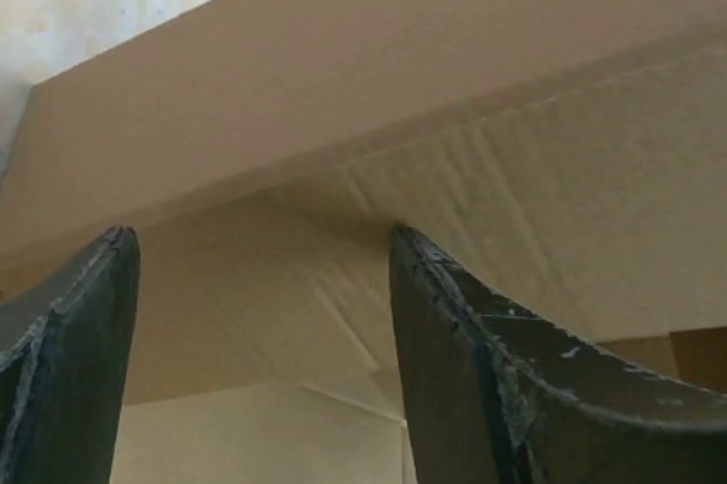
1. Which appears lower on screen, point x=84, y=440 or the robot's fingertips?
Point x=84, y=440.
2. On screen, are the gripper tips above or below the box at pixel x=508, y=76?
Below.
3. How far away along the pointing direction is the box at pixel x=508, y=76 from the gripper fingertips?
0.3 in.
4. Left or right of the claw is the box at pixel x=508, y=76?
Right.
